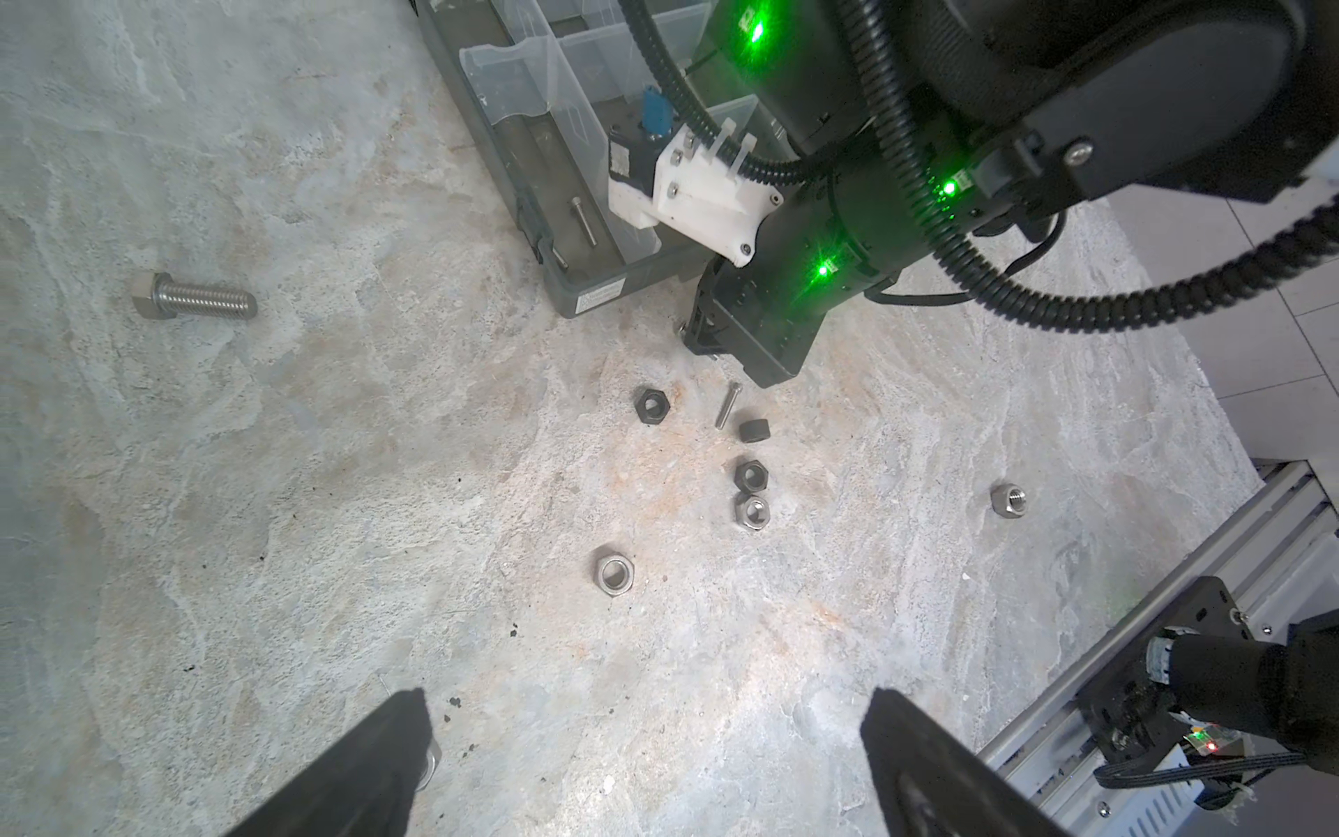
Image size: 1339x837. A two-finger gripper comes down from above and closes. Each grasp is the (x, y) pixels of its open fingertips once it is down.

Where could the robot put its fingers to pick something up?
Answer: [[603, 610], [623, 536]]

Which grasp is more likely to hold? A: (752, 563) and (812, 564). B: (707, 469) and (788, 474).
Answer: B

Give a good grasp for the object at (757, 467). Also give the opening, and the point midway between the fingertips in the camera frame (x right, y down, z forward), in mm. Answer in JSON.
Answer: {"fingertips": [[709, 503], [789, 496]], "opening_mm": 63, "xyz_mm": [70, 39, 332]}

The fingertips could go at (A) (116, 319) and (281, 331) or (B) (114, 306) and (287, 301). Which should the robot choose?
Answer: B

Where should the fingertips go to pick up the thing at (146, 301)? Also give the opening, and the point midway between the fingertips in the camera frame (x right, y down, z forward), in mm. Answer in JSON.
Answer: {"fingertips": [[201, 331], [202, 270]], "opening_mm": 35, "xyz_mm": [-251, -74, 264]}

